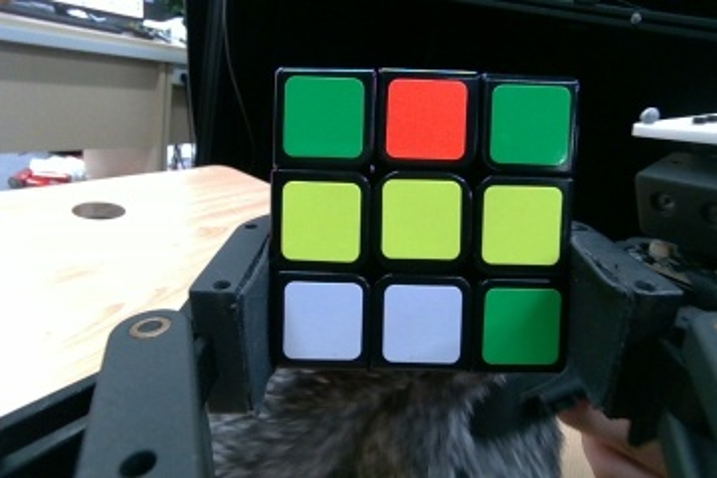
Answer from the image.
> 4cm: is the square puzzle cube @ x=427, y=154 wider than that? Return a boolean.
true
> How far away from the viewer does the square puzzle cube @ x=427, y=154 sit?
approx. 8.6cm
